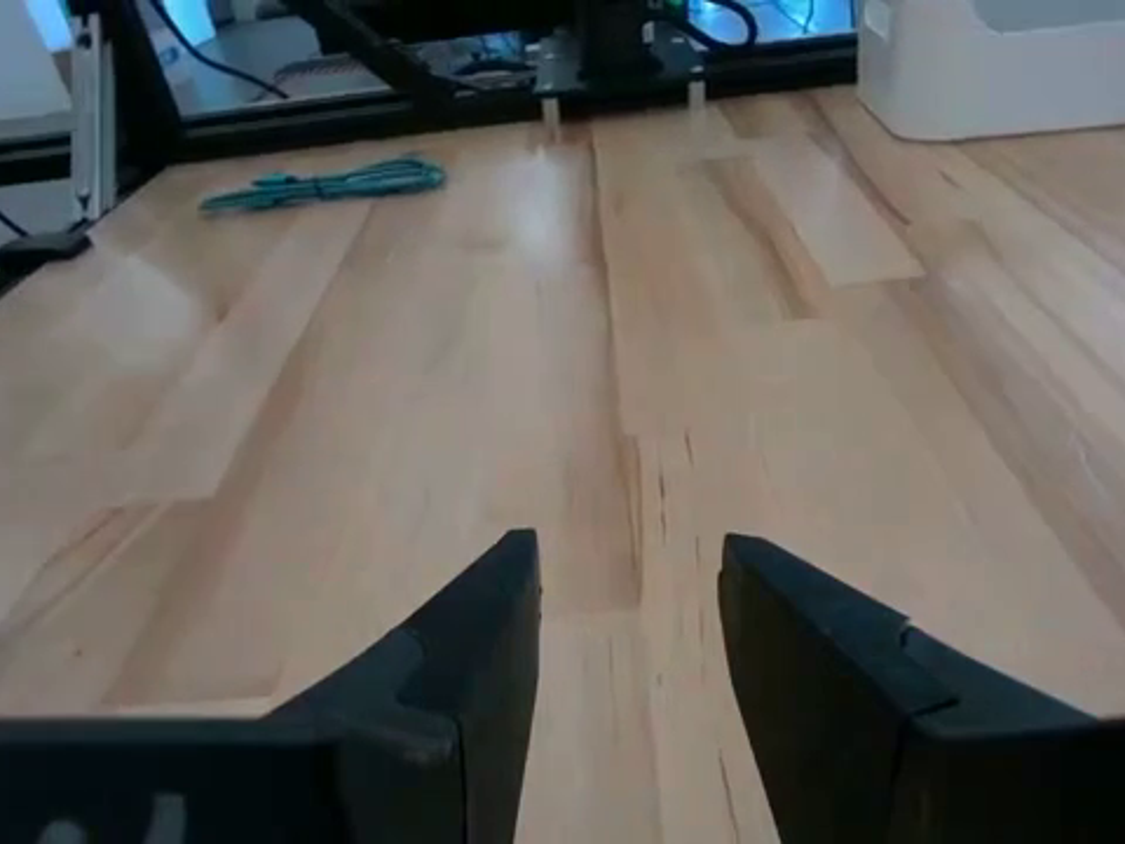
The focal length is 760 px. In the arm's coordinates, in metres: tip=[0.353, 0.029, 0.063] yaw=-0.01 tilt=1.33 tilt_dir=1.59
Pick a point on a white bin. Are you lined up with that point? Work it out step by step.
White bin: pixel (980, 69)
Going straight down, the gripper lands at: (659, 838)
Offset right in the image: about 0.212 m
Offset up in the image: about 0.370 m
Image right, in the arm's axes = (cos(yaw), sin(yaw)) = (cos(-0.01), sin(-0.01)) = (1.000, -0.010)
Image up, in the arm's axes = (-sin(yaw), cos(yaw)) = (0.010, 1.000)
Move = offset right * image right + offset up * image up = 0.212 * (1.000, -0.010) + 0.370 * (0.010, 1.000) = (0.216, 0.368) m
Target = tip + move = (0.353, 0.029) + (0.216, 0.368) = (0.569, 0.397) m
Distance to move = sqrt(0.216^2 + 0.368^2) = 0.427 m
Lined up (within 0.02 m)? 0.427 >= 0.02, so no
